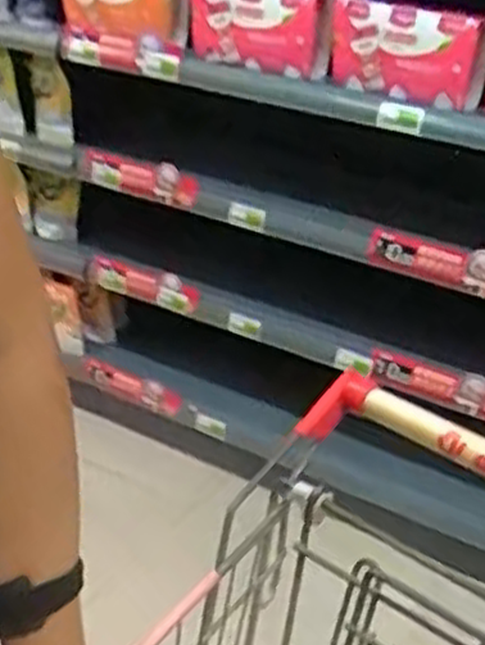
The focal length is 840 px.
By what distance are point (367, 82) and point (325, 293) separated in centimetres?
41.5

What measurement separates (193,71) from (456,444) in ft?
3.877

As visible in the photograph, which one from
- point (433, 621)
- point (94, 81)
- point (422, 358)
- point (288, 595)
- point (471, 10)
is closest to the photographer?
point (433, 621)

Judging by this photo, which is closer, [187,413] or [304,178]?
[304,178]

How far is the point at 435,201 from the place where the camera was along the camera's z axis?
59.83 inches

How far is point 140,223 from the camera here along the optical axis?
191.3cm

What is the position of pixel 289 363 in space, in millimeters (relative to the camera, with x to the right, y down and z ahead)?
(101, 89, 1787)

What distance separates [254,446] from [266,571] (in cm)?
112.8

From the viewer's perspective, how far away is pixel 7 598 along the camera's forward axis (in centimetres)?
51.0

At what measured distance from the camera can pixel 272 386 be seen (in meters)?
1.809

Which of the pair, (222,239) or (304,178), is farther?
(222,239)

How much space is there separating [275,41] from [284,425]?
75.1 cm

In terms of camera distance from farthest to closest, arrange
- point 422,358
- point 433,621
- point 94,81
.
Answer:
point 94,81 > point 422,358 > point 433,621

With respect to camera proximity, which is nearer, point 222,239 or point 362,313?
point 362,313

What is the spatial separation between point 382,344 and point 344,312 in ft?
0.414

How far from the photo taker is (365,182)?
160.9 cm

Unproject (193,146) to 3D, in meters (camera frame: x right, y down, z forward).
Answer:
(-0.095, -0.345, 1.744)

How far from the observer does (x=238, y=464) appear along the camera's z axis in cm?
179.1

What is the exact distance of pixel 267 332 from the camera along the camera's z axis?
176.2 centimetres

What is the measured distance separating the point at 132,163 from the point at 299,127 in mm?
352

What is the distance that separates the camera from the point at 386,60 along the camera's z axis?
1.433 meters

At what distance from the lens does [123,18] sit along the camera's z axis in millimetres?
1689

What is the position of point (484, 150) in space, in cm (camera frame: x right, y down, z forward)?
(40.5, -28.5, 141.5)
